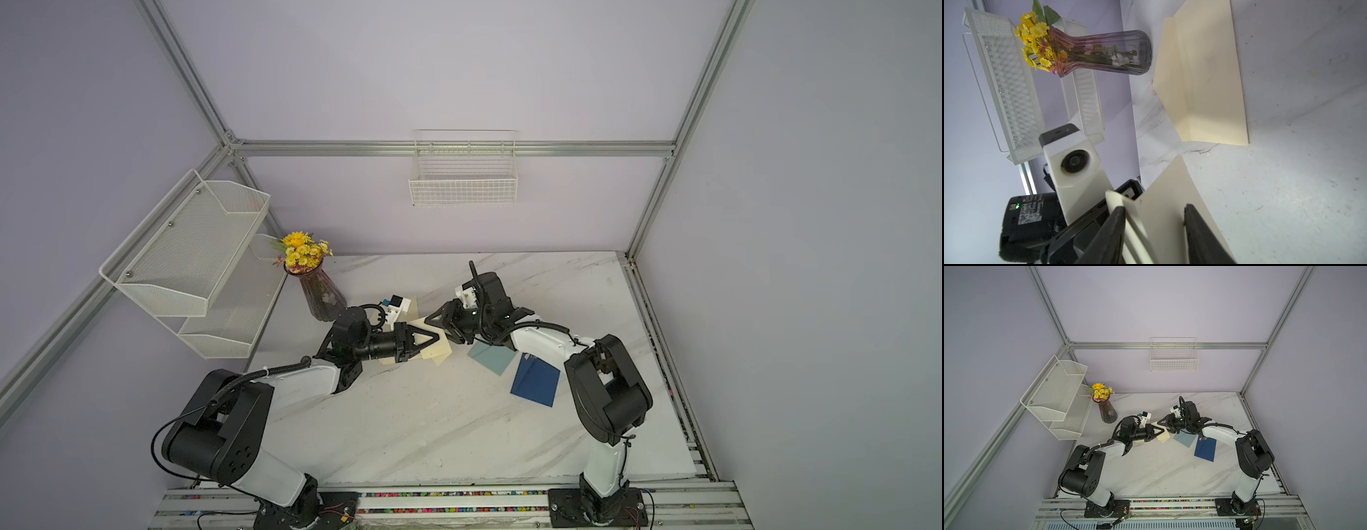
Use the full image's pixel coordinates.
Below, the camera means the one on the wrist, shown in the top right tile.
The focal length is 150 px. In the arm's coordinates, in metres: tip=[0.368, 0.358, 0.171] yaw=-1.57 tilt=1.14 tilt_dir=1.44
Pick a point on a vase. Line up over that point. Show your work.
Vase: pixel (1104, 52)
Going straight down, the gripper lands at: (1194, 196)
Gap right in the image ≈ -0.330 m
Gap up in the image ≈ 0.120 m
Image right, in the arm's axes = (cos(yaw), sin(yaw)) = (cos(-1.57), sin(-1.57)) = (0.001, -1.000)
Image up, in the arm's axes = (-sin(yaw), cos(yaw)) = (1.000, 0.001)
Move = gap right × image right + gap up × image up = -0.330 × (0.001, -1.000) + 0.120 × (1.000, 0.001) = (0.120, 0.330) m
Target = tip + move = (0.368, 0.358) + (0.120, 0.330) = (0.488, 0.688) m
Distance to move = √(0.120² + 0.330²) = 0.351 m
Lined up before the move (within 0.02 m)? 0.351 ≥ 0.02, so no
